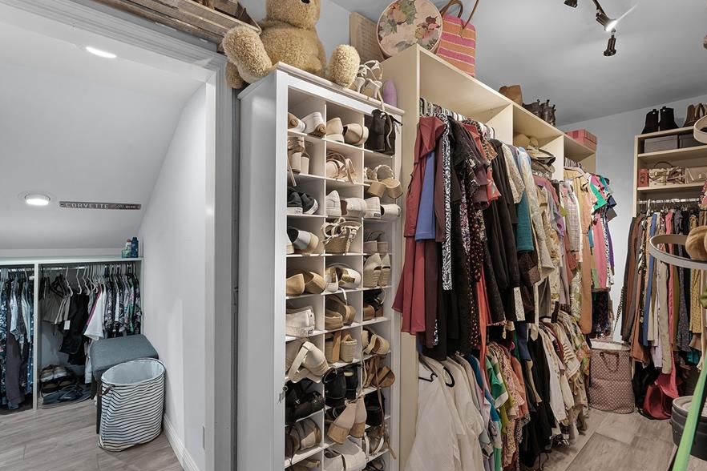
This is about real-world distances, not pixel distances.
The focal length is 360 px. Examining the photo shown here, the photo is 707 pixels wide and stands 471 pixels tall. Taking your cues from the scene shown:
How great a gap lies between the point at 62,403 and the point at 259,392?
2.80 m

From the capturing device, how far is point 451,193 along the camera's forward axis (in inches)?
59.5

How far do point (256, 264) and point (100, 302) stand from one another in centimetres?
267

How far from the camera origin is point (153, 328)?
300 cm

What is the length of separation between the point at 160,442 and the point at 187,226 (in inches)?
60.5

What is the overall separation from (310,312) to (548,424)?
5.70 ft

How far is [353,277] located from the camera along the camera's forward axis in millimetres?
1457

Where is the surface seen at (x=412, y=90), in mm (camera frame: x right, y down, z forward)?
(265, -652, 1602)

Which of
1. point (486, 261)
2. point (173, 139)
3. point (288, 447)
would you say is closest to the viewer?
point (288, 447)

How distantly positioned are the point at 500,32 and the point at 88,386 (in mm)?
4213

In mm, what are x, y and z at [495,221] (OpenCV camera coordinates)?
(672, -66, 1683)

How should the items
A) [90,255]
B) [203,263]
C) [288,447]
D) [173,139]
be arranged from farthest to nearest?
[90,255] → [173,139] → [203,263] → [288,447]

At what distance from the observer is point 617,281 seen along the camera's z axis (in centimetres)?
350

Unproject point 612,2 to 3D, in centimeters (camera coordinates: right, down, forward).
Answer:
(131, -118, 179)

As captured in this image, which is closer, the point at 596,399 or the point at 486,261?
the point at 486,261

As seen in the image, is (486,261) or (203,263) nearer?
(486,261)

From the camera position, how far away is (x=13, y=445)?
2.43 meters

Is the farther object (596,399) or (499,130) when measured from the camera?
(596,399)

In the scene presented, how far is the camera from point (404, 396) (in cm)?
165

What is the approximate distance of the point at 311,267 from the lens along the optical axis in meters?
1.45

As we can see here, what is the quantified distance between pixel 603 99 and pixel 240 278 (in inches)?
130

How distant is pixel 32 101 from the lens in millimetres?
2081

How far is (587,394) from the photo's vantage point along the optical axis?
2.97 meters
